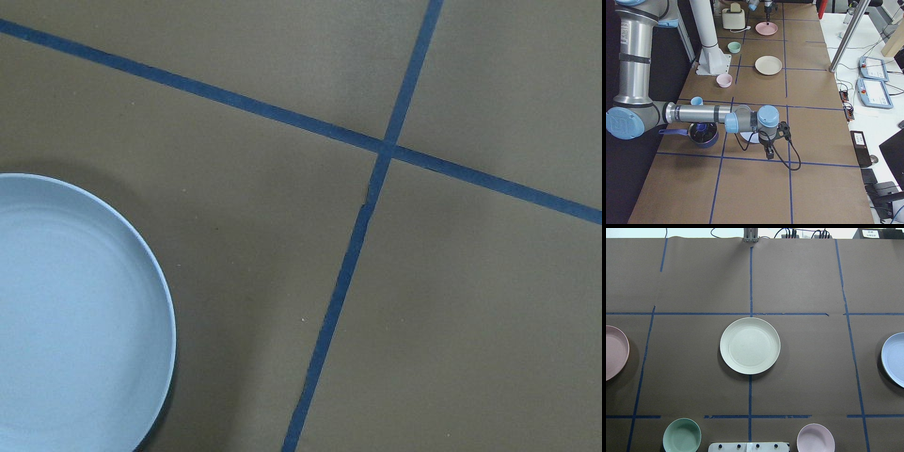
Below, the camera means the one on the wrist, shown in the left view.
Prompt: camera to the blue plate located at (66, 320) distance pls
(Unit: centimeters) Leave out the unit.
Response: 32.1

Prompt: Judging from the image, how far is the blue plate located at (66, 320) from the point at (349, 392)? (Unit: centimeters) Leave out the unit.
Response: 21.6

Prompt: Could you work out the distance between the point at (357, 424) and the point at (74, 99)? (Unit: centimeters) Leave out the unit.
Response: 32.3

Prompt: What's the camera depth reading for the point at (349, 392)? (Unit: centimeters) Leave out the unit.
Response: 32.4

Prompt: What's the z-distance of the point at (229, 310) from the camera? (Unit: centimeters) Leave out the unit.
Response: 32.5

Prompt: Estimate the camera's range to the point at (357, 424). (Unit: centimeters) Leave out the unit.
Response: 32.4

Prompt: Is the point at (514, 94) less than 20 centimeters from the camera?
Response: no

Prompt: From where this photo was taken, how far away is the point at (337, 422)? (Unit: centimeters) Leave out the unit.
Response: 32.4

